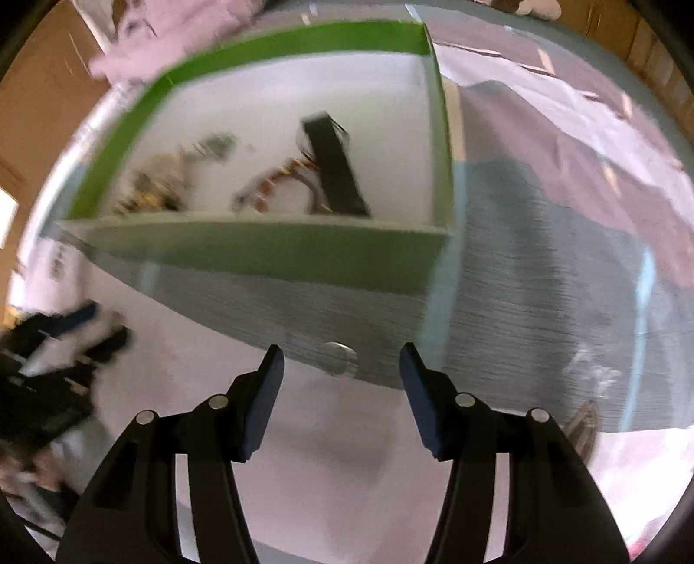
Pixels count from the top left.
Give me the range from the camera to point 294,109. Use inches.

Maybe 7.9 inches.

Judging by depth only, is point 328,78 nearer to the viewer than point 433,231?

No

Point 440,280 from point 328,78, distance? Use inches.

Approximately 8.3 inches.

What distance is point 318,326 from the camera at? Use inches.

About 5.6 inches from the camera.

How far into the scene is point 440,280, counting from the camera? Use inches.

Approximately 5.5 inches.

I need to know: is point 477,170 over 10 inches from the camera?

No

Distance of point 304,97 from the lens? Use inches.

Point 304,97 sits about 8.1 inches away.

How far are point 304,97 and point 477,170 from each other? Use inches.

Somewhere around 6.6 inches.

